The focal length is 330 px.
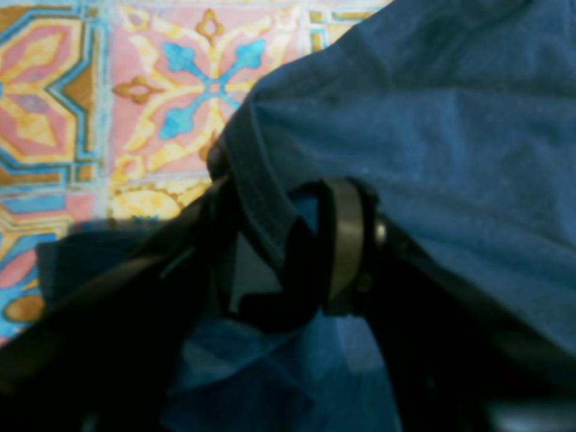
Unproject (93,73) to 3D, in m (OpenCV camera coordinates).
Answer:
(-0.084, -0.062, 0.141)

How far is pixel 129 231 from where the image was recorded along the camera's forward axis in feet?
0.429

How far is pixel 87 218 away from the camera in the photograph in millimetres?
130

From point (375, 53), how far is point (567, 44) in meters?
0.115

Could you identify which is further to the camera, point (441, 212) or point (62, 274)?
point (441, 212)

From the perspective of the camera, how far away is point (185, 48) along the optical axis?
150 mm

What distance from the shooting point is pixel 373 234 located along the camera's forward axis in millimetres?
85

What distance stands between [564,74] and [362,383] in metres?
0.193

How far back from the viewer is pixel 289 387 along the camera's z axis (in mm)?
124

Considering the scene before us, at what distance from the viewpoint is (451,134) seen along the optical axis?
0.158 meters

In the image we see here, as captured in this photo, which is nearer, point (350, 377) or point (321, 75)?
point (350, 377)

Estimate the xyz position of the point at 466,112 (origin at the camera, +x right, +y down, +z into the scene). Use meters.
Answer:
(0.089, -0.052, 0.162)

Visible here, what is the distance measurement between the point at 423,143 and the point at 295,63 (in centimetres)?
7.1

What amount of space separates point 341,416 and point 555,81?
0.199m

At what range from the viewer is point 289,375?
0.124m

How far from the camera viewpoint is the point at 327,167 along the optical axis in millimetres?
145

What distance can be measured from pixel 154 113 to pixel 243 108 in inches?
1.52

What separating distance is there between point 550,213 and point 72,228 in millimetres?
214

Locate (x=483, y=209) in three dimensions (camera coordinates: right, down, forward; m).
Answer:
(0.091, -0.003, 0.152)

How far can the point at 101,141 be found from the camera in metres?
0.137
